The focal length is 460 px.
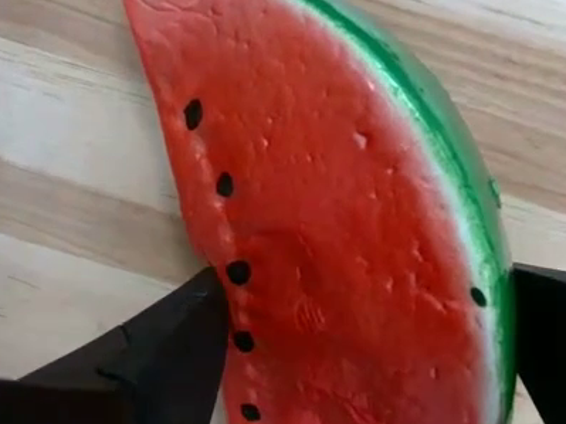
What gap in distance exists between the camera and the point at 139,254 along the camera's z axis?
10.2 cm

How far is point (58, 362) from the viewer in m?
0.065

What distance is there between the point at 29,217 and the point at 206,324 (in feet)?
0.159

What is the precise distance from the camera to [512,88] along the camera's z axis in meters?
0.092

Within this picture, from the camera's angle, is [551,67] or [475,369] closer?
[475,369]

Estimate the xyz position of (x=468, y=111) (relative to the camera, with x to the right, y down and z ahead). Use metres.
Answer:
(0.039, -0.021, 0.093)

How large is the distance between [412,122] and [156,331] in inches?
2.01

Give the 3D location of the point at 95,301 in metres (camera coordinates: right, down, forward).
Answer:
(-0.041, 0.020, 0.105)

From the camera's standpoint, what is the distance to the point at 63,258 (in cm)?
10.3

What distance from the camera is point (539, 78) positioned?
9.1 cm

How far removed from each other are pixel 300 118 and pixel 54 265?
65mm

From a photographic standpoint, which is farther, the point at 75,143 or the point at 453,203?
the point at 75,143

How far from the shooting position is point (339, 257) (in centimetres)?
7.6

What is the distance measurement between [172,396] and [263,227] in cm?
3.0

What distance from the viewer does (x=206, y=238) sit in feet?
0.284

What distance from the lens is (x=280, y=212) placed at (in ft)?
0.261

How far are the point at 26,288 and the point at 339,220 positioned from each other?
7.4 cm

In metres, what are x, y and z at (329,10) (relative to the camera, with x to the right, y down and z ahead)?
(0.008, -0.033, 0.073)

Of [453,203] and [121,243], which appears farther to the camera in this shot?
[121,243]

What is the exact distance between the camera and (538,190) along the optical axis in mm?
96

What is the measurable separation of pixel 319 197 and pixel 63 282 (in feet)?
0.209
